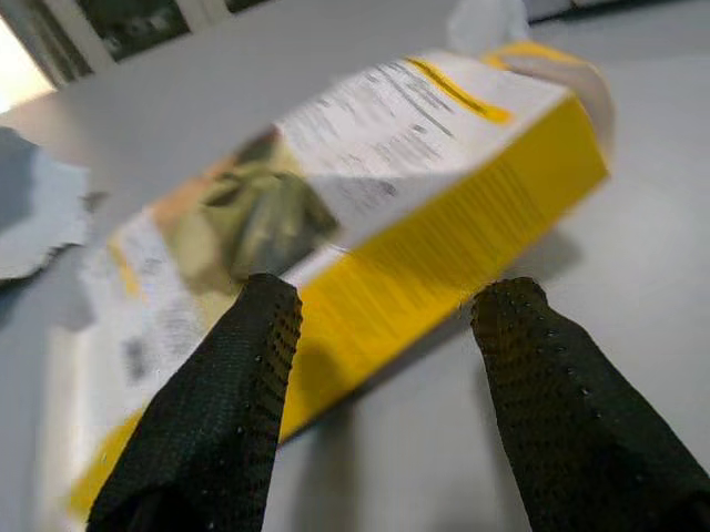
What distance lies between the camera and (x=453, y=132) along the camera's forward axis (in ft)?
0.44

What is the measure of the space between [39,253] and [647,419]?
1.006ft

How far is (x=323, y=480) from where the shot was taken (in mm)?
127

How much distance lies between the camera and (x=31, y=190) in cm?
29.9

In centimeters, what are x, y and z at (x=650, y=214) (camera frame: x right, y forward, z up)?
(10.6, 16.0, 1.6)

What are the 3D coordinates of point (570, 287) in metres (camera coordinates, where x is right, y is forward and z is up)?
(0.072, 0.149, -0.009)

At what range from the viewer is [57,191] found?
30.5cm

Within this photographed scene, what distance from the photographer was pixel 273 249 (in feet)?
0.44

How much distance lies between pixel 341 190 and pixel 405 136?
0.03 meters

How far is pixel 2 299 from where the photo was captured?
9.76 inches

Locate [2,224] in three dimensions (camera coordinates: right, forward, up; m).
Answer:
(-0.231, 0.293, 0.024)

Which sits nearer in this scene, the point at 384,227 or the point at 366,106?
the point at 384,227

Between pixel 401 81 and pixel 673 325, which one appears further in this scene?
pixel 401 81

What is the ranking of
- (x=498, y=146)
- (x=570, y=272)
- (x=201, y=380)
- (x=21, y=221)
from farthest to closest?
(x=21, y=221) > (x=570, y=272) > (x=498, y=146) > (x=201, y=380)

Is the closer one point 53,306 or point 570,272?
point 570,272

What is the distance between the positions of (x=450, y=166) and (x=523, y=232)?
3.0 centimetres

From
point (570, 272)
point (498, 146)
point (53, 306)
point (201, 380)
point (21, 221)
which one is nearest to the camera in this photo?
point (201, 380)

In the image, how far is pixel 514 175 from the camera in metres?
0.12

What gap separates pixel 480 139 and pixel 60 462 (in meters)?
0.17

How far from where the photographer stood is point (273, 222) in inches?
5.33

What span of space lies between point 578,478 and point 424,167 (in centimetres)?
8.4

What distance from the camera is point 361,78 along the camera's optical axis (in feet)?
0.57

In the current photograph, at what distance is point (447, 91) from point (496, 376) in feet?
0.32
